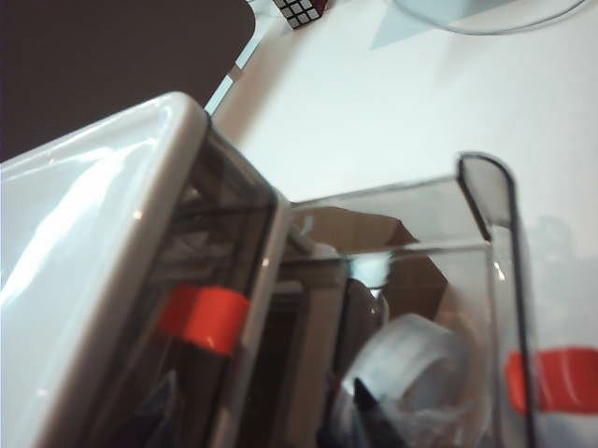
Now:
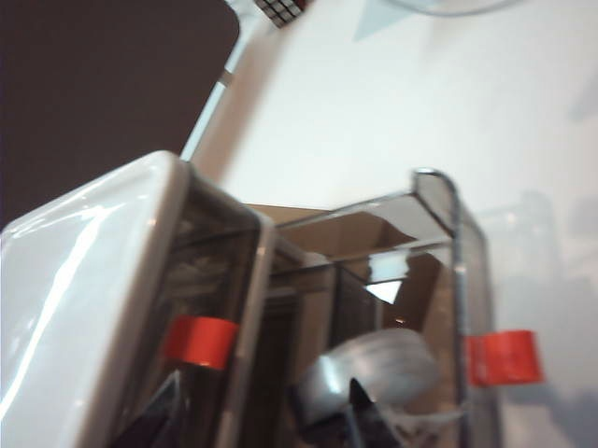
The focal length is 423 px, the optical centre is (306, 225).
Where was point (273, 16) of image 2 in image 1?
[290, 17]
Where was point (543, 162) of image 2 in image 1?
[562, 188]
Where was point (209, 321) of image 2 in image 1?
[217, 292]
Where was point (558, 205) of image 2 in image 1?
[575, 233]
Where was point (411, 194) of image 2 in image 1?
[454, 178]
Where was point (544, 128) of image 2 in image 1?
[565, 154]
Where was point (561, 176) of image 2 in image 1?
[580, 204]
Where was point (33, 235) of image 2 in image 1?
[16, 185]
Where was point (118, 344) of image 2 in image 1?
[103, 302]
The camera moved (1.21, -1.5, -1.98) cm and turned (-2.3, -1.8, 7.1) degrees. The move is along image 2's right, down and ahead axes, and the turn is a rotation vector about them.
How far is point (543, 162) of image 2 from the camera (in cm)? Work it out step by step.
Match in image 1: (562, 188)
Lens distortion: small
Corrected for the turn = (562, 188) rotated by (2.3, 1.8, -7.1) degrees = (574, 137)
Parallax in x = 574 - 543 = 31 px
Pixels from centre = 574 - 306 = 268 px
Depth = (focal length * move right - pixels from centre * move ahead) / parallax = (423 * 1.21 - 268 * (-1.98)) / 31 = (511.83 - (-530.64)) / 31 = 1042.47 / 31 = 33.6 cm
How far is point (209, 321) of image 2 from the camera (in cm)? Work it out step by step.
Match in image 1: (217, 292)
Lens distortion: small
Corrected for the turn = (217, 292) rotated by (2.3, 1.8, -7.1) degrees = (239, 284)
Parallax in y = 284 - 321 = -37 px
Pixels from centre = 284 - 225 = 59 px
Depth = (focal length * move down - pixels from centre * move ahead) / parallax = (423 * (-1.5) - 59 * (-1.98)) / (-37) = (-634.5 - (-116.82)) / (-37) = -517.68 / (-37) = 14.0 cm
